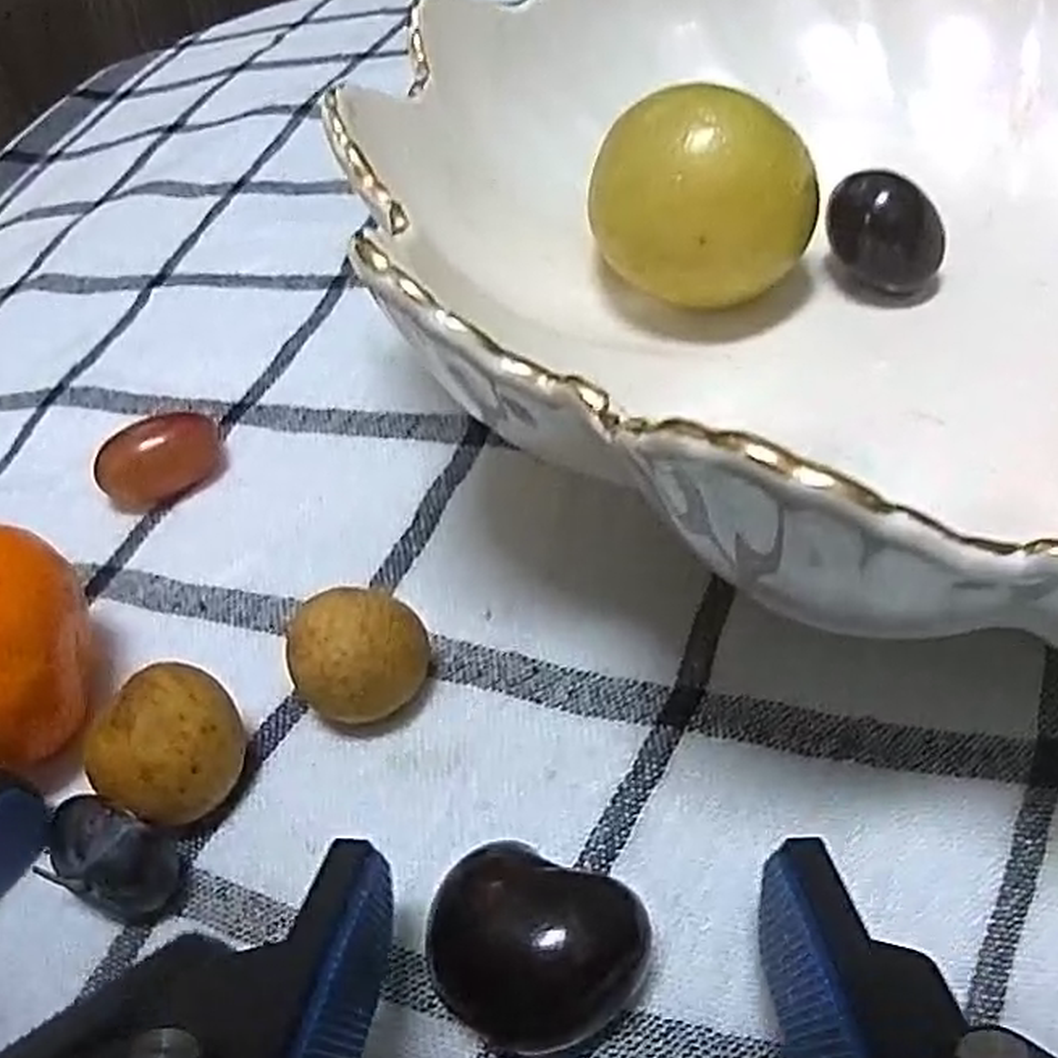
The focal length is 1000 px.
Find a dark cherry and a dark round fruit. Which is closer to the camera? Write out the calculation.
Dark cherry: pixel (538, 950), depth ≈ 11.3 cm
Dark round fruit: pixel (887, 236), depth ≈ 19.3 cm
Depths: 11.3 < 19.3
Answer: dark cherry
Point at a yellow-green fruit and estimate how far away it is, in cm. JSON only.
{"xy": [700, 193], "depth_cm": 17.9}
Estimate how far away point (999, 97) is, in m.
0.25
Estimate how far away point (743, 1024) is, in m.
0.12
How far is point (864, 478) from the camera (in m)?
0.17
